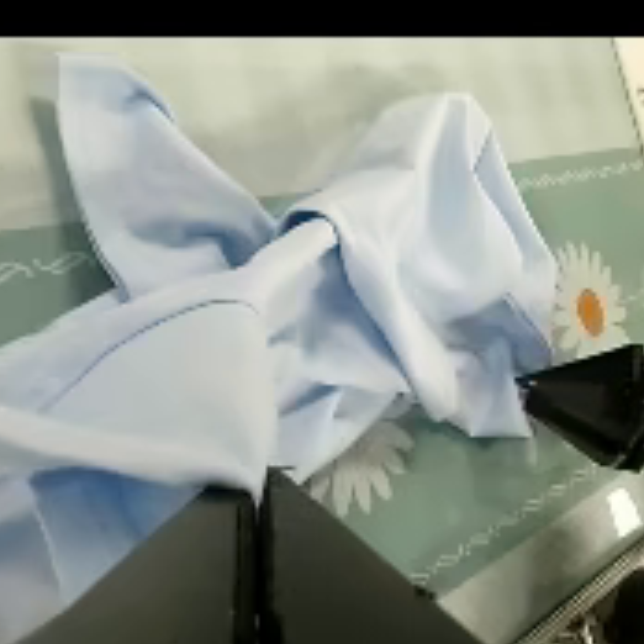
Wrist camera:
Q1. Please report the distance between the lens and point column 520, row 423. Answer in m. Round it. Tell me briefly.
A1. About 0.61m from the camera.

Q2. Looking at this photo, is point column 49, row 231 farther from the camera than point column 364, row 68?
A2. No.

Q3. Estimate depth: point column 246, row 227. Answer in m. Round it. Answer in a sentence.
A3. The depth is 0.47m.

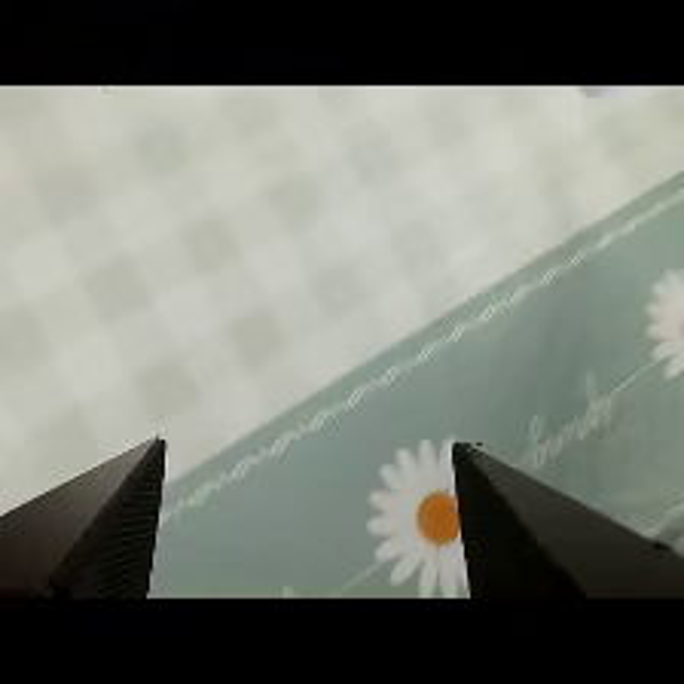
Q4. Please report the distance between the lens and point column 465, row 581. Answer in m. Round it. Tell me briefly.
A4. About 0.57m from the camera.

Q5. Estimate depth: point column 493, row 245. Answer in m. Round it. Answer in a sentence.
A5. The depth is 0.63m.

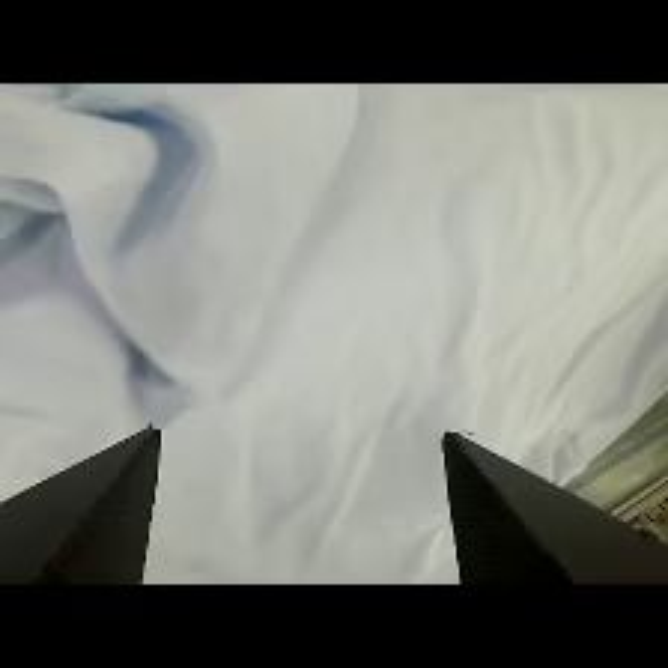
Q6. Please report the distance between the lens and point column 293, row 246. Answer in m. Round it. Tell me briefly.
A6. About 0.33m from the camera.

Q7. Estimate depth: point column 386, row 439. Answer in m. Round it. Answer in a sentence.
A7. The depth is 0.42m.

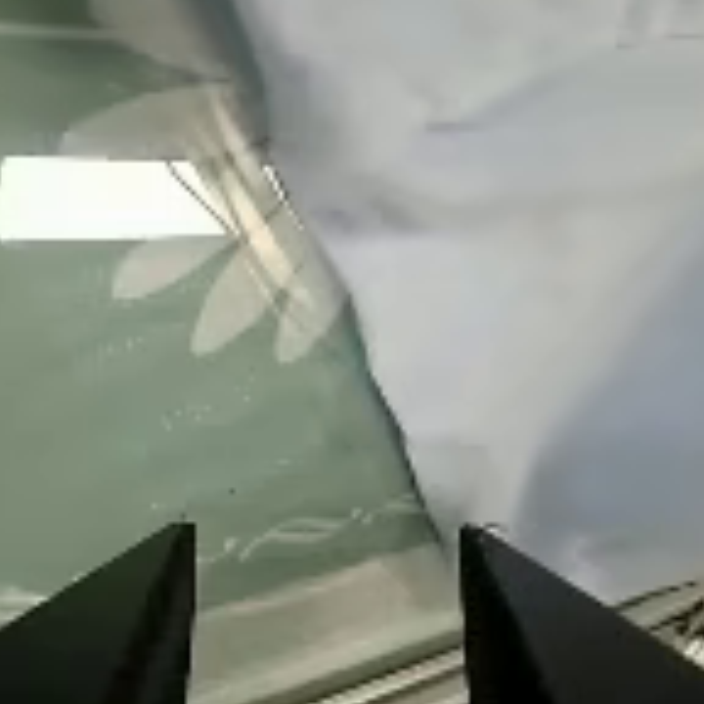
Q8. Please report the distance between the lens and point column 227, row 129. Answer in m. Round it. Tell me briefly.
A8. About 0.18m from the camera.

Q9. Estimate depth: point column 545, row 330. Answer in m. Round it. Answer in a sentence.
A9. The depth is 0.27m.

